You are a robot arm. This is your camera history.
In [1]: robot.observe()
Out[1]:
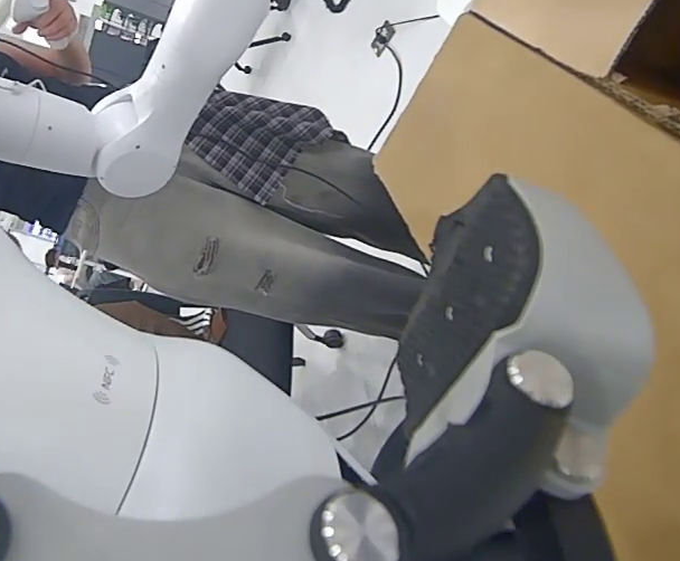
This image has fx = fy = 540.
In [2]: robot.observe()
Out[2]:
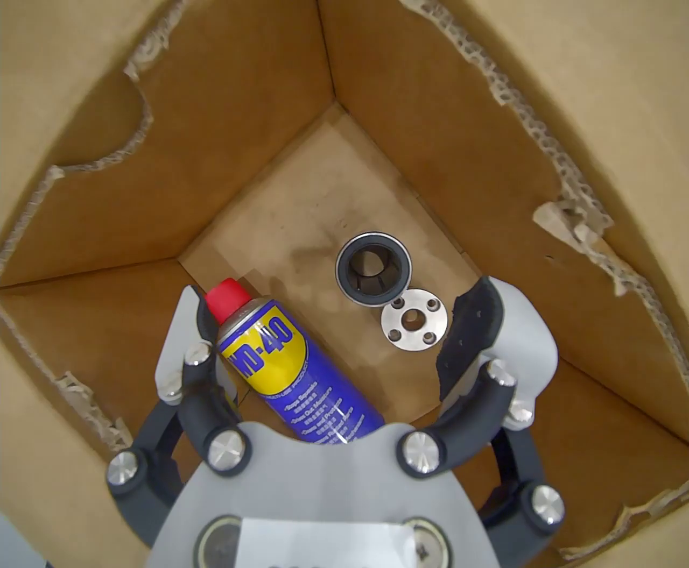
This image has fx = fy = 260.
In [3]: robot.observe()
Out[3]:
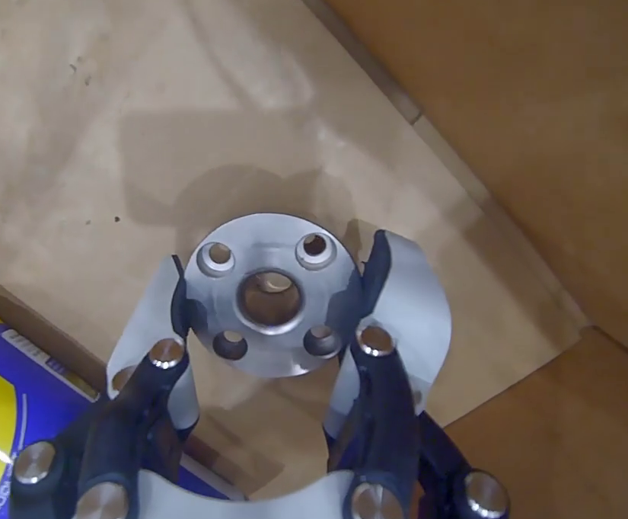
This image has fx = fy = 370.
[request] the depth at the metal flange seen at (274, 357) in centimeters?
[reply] 11.3 cm
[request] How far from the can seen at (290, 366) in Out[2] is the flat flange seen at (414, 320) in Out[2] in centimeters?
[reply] 11.2 cm
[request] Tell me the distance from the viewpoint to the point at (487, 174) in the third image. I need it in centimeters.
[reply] 11.6 cm
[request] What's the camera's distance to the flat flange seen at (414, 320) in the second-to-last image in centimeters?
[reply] 22.7 cm
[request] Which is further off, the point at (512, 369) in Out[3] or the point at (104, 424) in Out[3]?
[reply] the point at (512, 369) in Out[3]
